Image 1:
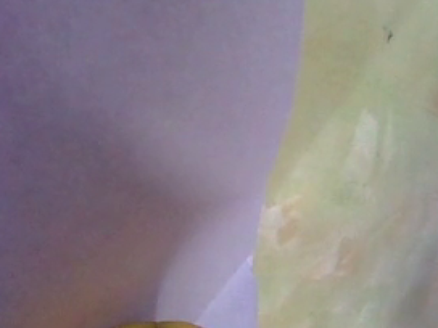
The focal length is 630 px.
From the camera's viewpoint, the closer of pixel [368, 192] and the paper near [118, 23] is the paper near [118, 23].
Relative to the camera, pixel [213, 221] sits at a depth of 9.6 cm.
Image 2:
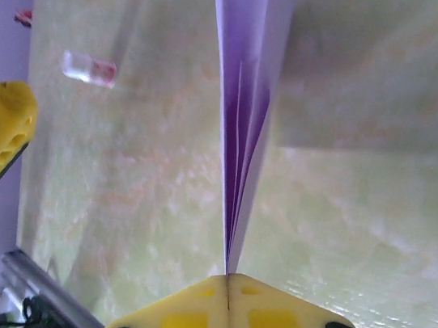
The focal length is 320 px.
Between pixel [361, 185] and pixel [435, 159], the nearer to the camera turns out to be pixel [435, 159].
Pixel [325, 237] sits 18.2 cm from the camera.
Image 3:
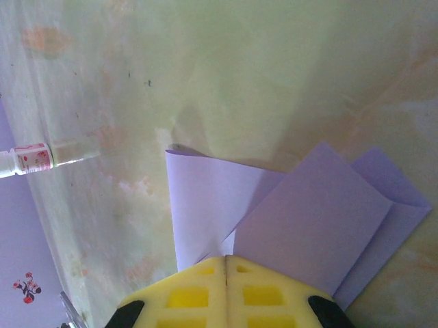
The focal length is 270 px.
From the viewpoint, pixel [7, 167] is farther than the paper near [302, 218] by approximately 19.4 cm.
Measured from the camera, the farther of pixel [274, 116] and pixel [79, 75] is pixel [79, 75].
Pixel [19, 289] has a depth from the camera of 59.2 cm.
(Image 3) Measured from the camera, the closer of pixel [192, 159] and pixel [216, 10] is pixel [216, 10].
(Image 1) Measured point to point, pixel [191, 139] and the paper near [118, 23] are 2.1 cm apart.
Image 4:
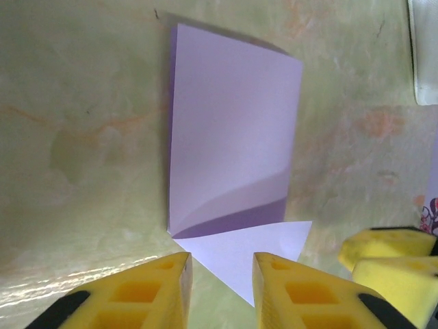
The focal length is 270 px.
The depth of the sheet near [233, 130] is 16.2 cm.
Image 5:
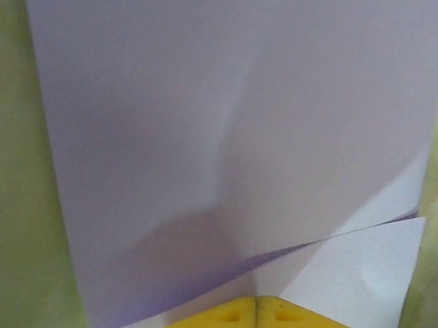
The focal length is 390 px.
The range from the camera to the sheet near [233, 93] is 8.1 cm.
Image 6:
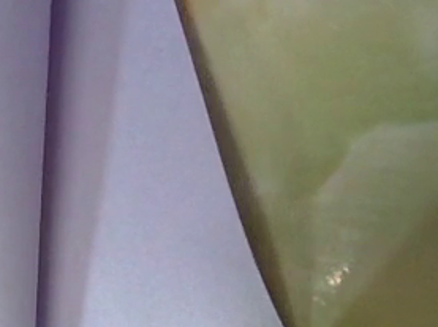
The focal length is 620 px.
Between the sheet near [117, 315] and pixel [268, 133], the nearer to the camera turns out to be pixel [268, 133].
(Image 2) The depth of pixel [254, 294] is 7.7 cm.
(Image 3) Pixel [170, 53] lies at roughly 9.0 cm from the camera.
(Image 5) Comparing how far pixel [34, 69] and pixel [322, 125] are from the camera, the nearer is pixel [34, 69].
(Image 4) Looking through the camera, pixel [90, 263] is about 11.5 cm away.
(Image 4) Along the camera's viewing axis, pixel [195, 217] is 15.1 cm out.
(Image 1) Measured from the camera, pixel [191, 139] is 8.5 cm away.
